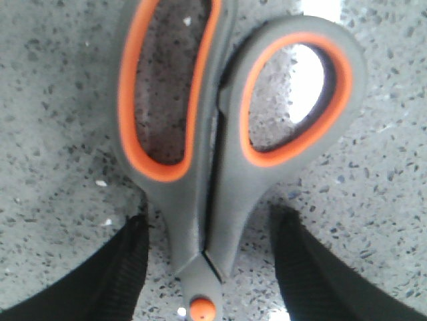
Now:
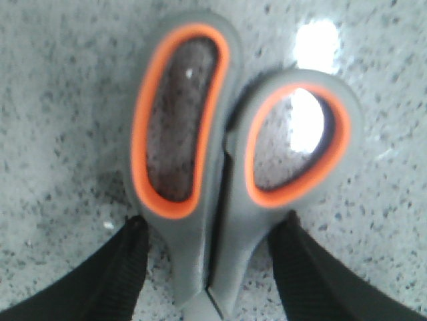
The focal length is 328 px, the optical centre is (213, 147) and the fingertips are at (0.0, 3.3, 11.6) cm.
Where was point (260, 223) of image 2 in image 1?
[257, 184]
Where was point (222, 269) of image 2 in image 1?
[218, 231]
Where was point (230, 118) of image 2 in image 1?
[224, 71]
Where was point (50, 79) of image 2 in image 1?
[36, 25]
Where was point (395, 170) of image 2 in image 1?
[404, 131]
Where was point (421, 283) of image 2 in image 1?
[423, 248]
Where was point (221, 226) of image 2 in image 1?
[216, 188]
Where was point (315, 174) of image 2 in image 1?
[318, 132]
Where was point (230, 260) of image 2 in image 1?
[226, 222]
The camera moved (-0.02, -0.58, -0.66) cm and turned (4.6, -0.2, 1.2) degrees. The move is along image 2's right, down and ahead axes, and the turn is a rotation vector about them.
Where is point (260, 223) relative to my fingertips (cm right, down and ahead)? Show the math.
Same point in image 1: (257, 184)
Lens distortion: small
With the camera's turn undone = (257, 184) rotated by (-4.6, 0.2, -1.2) degrees = (260, 210)
Shift in y = 210 − 223 = -13 px
Pixels from centre = 210 − 147 = 63 px
Depth = (focal length × move down − pixels from centre × move ahead) / shift = (328 × (-0.58) − 63 × (-0.66)) / (-13) = (-190.24 − (-41.58)) / (-13) = -148.66 / (-13) = 11.4 cm
Right of the camera = (x − centre x) × depth / focal length = (260 − 213) × 11.4 / 328 = 1.6 cm
Down from the camera = (y − centre y) × depth / focal length = (223 − 147) × 11.4 / 328 = 2.6 cm
Offset = (right, down, depth) − fingertips = (1.6, 2.6, 11.4) − (0.0, 3.3, 11.6) = (1.6, -0.7, -0.2) cm
Would closing now pinch that exact spot? yes
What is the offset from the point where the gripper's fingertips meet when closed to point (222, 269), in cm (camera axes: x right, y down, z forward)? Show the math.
Same point in image 1: (218, 231)
Lens distortion: small, but the parallax is too slight for a reliable depth
Depth ≈ 12.0 cm
Right of the camera = (x − centre x) × depth / focal length = (222 − 213) × 12.0 / 328 = 0.3 cm
Down from the camera = (y − centre y) × depth / focal length = (269 − 147) × 12.0 / 328 = 4.5 cm
Offset = (right, down, depth) − fingertips = (0.3, 4.5, 12.0) − (0.0, 3.3, 11.6) = (0.3, 1.2, 0.4) cm
Would closing now pinch that exact spot? maybe
